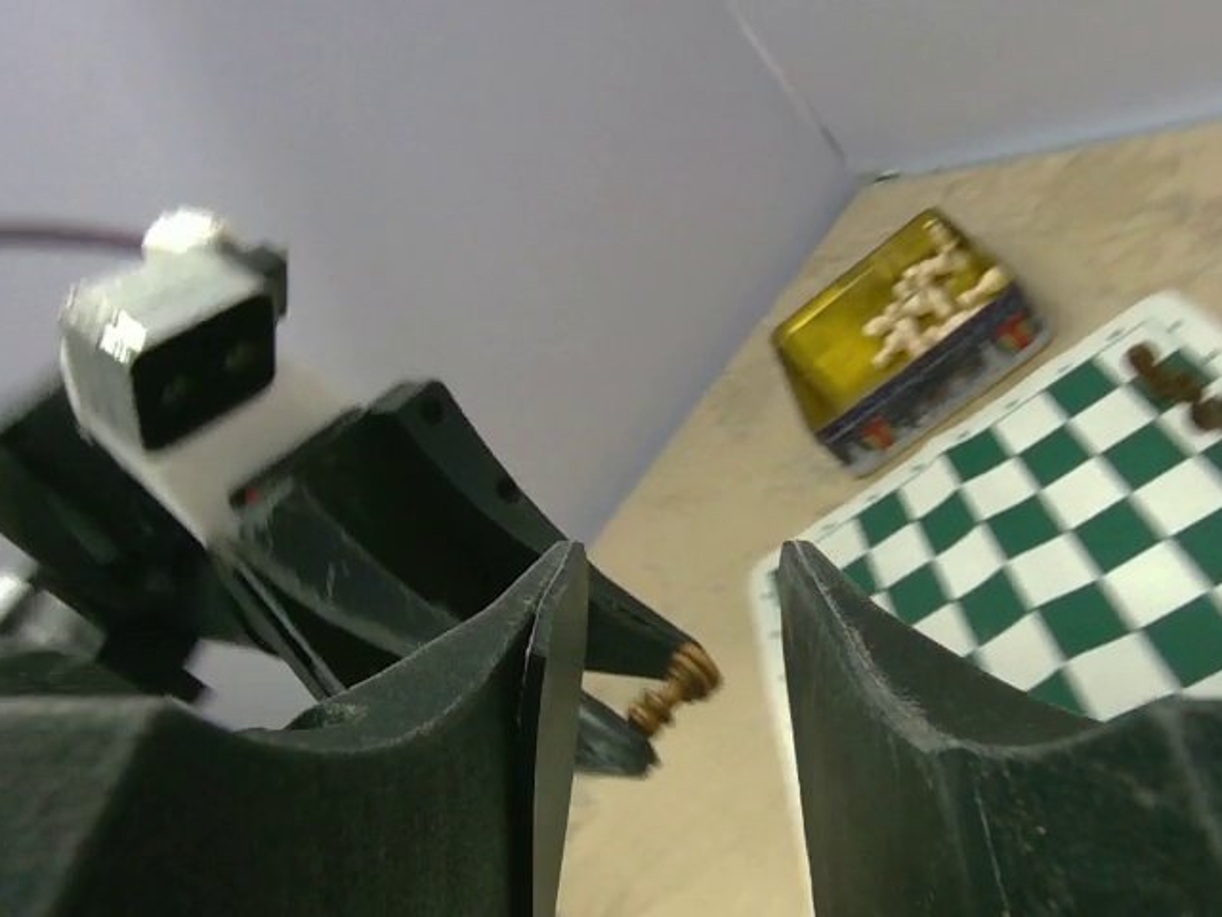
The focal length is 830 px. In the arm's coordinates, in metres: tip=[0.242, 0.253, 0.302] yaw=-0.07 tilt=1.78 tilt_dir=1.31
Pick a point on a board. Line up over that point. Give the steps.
Board: at (1060, 539)
Spot straight below the gripper: below the image
Error right in the image ≈ 0.022 m
Error up in the image ≈ 0.233 m
Image right, in the arm's axes = (cos(yaw), sin(yaw)) = (cos(-0.07), sin(-0.07)) = (0.998, -0.070)
Image up, in the arm's axes = (-sin(yaw), cos(yaw)) = (0.070, 0.998)
Move = error right · image right + error up · image up = 0.022 · (0.998, -0.070) + 0.233 · (0.070, 0.998) = (0.038, 0.231) m
Target = tip + move = (0.242, 0.253) + (0.038, 0.231) = (0.280, 0.484) m
Length of the move = √(0.038² + 0.231²) = 0.234 m
Already lined up (within 0.02 m)? 0.234 ≥ 0.02, so no
